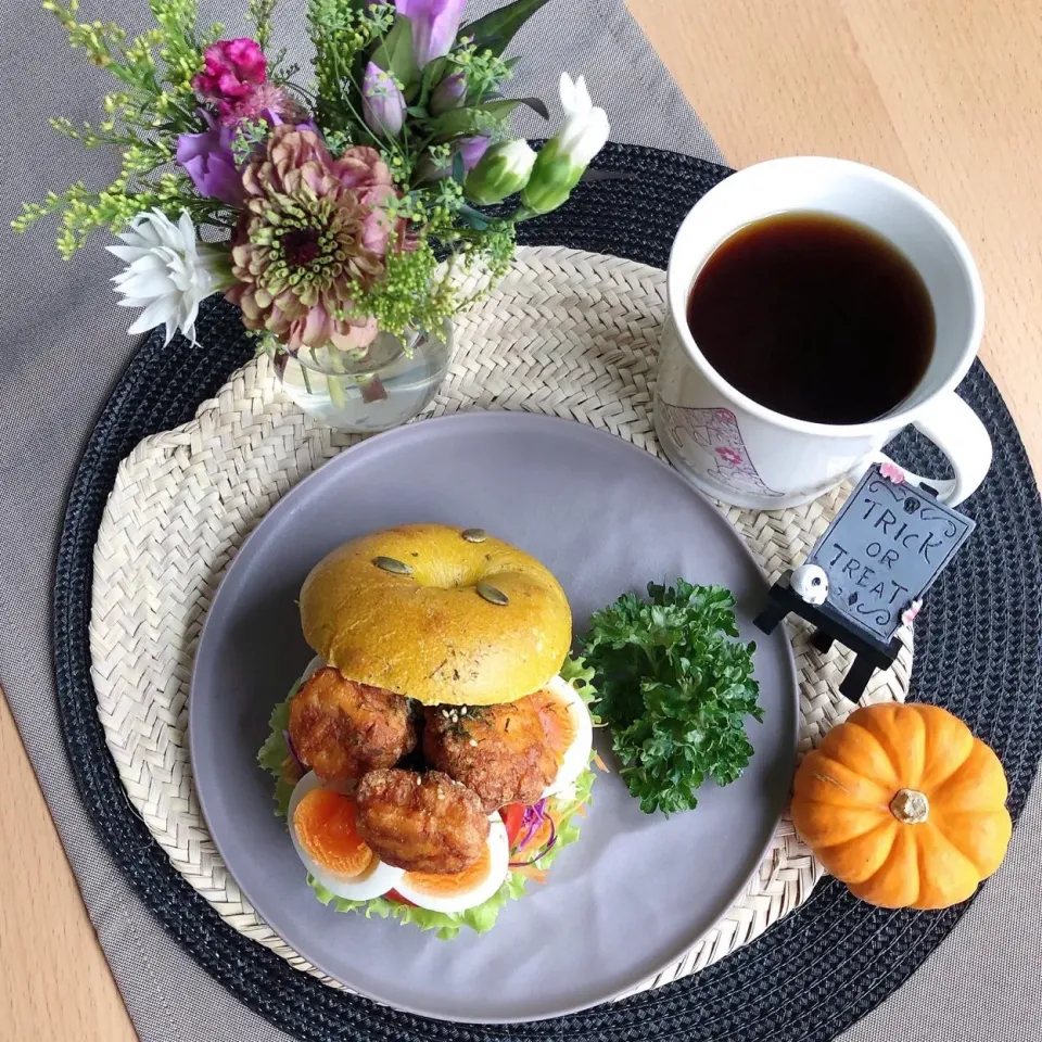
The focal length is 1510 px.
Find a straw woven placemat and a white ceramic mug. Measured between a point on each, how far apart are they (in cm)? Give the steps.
Straw woven placemat: at (272, 448), depth: about 56.2 cm
White ceramic mug: at (788, 443), depth: about 47.6 cm
Difference across the image: about 17.6 cm
Depth difference = 56.2 - 47.6 = 8.6 cm
Straight-line distance = sqrt(difference across the image^2 + depth difference^2) = sqrt(17.6^2 + 8.6^2) = 19.6 cm
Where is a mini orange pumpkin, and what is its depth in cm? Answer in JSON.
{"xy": [903, 807], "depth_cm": 49.9}
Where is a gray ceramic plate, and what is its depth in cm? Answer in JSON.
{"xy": [619, 842], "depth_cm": 53.1}
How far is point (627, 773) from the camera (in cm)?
52.8
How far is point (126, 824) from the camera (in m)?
0.545
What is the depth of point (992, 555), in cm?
57.3
